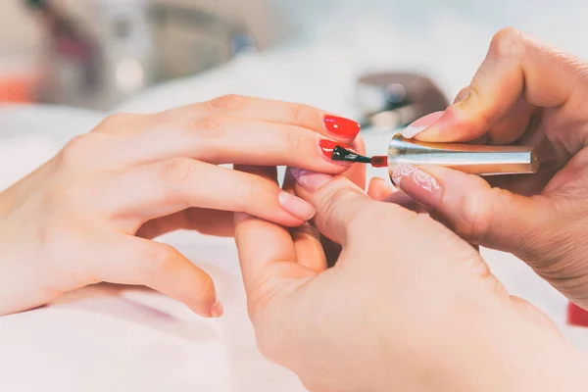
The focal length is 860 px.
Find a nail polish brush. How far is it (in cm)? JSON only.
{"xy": [449, 156], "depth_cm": 27.6}
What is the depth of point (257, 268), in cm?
26.8
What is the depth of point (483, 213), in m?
0.273
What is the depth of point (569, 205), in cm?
27.8
